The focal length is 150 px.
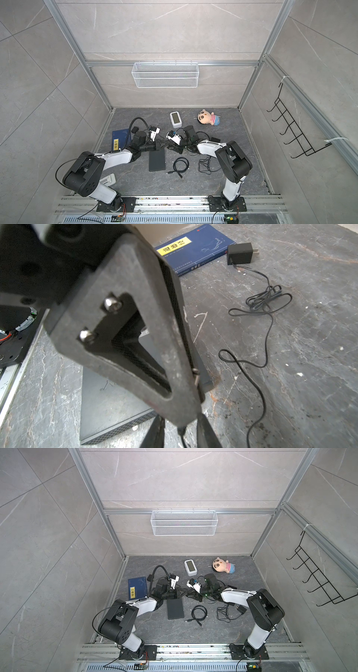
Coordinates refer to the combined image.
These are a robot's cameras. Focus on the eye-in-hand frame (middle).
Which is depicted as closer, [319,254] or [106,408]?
[106,408]

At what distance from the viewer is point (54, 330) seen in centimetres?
7.4

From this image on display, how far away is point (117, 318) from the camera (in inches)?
2.92

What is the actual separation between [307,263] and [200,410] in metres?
0.37

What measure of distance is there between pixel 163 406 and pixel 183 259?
344 mm

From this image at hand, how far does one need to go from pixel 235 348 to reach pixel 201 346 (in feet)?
0.16

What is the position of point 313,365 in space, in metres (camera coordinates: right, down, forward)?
(0.173, 0.035, 0.184)

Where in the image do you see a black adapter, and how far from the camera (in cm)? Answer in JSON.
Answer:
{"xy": [239, 253], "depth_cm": 30.5}

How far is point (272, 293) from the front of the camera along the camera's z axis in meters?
0.26

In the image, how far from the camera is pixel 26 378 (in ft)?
0.82

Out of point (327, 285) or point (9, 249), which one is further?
point (327, 285)

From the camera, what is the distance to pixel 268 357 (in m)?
0.20

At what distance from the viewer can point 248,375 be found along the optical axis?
191mm

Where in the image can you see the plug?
(181,430)

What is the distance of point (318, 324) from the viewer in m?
0.21

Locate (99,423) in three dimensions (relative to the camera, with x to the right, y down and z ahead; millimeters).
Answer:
(-90, 93, 167)

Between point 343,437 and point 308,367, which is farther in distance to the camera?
point 308,367

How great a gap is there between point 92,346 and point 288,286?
320 millimetres

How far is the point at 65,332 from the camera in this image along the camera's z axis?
2.87 inches
